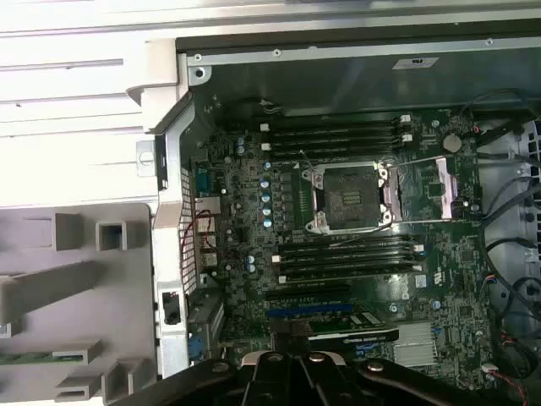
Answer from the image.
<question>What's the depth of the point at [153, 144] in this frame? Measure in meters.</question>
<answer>Approximately 0.222 meters</answer>
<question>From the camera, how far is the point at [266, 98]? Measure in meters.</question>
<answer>Approximately 0.304 meters</answer>
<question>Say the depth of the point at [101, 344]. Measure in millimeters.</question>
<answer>Approximately 360 millimeters</answer>
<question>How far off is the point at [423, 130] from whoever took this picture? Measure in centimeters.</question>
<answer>Approximately 36.5 centimeters</answer>
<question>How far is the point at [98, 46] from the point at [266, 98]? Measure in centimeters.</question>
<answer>Approximately 22.4 centimeters</answer>
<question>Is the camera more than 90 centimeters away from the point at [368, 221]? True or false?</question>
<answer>False</answer>
